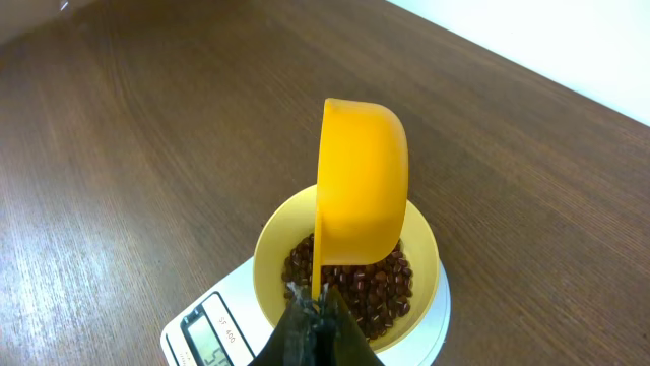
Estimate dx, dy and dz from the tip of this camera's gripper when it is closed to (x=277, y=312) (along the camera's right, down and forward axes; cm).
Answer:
(-2.8, 4.8, 11.5)

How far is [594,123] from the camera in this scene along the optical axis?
1.115ft

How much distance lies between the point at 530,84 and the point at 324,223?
1.289ft

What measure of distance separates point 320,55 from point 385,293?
358 mm

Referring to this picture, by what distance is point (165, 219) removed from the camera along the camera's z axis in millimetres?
354

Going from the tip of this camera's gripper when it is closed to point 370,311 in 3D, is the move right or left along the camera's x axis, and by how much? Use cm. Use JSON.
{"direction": "right", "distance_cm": 3.3}

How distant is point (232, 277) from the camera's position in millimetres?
282

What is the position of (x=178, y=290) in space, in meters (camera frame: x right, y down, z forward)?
(-0.135, 0.101, 0.307)

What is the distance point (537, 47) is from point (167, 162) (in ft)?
1.49

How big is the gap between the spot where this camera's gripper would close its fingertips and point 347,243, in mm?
20

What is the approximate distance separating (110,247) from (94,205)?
67 mm

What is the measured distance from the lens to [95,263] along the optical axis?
1.106ft

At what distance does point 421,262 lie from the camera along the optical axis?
222 mm

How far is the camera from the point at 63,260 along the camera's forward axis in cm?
34.5

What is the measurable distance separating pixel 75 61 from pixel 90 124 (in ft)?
0.63

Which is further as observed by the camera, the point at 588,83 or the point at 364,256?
the point at 588,83

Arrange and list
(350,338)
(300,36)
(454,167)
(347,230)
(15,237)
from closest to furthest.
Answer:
1. (350,338)
2. (347,230)
3. (454,167)
4. (15,237)
5. (300,36)

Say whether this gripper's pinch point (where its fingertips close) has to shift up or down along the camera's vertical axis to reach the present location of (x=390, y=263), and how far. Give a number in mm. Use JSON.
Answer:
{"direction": "down", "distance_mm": 25}

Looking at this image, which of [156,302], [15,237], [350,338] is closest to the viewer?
[350,338]

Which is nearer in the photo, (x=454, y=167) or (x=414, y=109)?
(x=454, y=167)

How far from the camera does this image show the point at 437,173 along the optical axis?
33.5 cm

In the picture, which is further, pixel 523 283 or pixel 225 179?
pixel 225 179

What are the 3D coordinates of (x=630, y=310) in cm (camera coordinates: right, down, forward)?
(23.0, 9.6, 24.5)

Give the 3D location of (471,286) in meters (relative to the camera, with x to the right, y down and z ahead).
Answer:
(0.124, 0.086, 0.271)

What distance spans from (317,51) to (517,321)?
1.336 ft

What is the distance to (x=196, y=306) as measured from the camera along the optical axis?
0.28 m

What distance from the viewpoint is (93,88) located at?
0.51 meters
